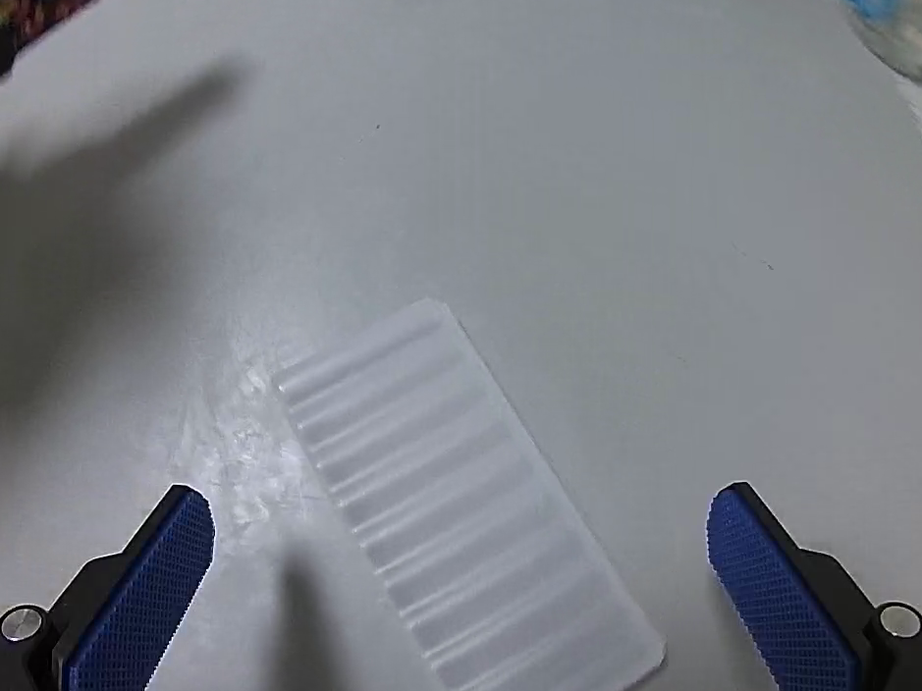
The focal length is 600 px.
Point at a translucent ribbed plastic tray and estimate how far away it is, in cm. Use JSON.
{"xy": [507, 594], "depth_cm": 13.2}
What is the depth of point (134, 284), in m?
0.166
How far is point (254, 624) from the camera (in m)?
0.127
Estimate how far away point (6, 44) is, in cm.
13.0
